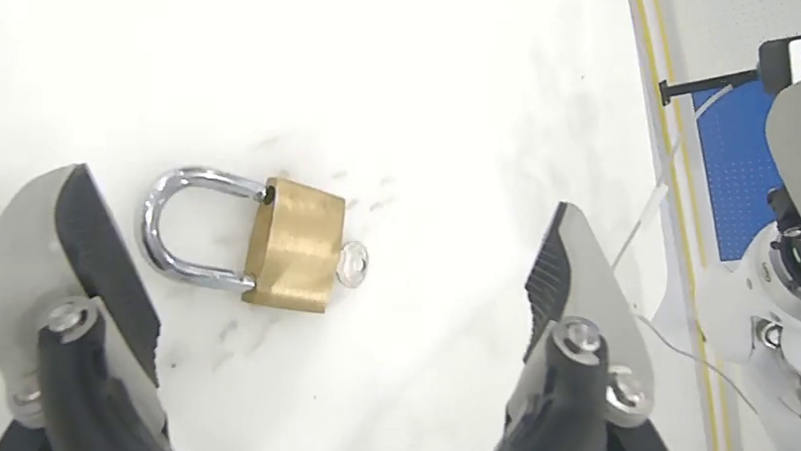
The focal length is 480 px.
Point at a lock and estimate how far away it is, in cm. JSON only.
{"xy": [295, 257], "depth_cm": 16.6}
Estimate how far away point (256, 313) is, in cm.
17.1
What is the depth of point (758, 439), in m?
3.112
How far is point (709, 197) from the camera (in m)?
2.705
